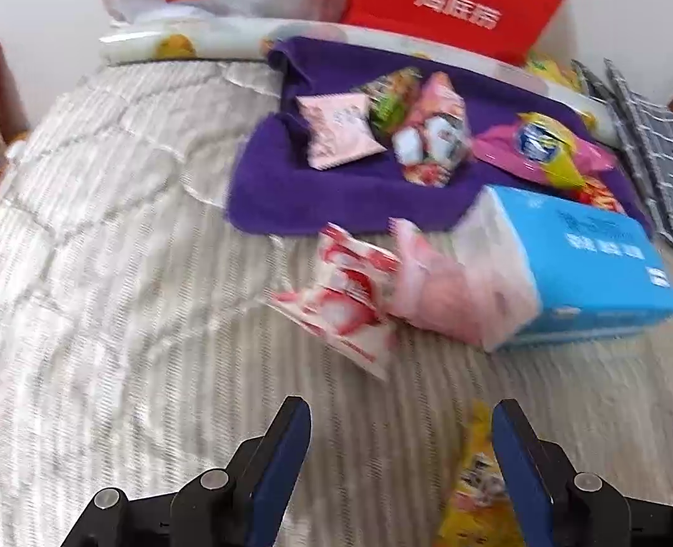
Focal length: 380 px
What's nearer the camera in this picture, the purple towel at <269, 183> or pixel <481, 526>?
pixel <481, 526>
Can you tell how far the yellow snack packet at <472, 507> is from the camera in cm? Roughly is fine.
approx. 13 cm
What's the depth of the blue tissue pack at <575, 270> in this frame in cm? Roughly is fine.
approx. 18 cm
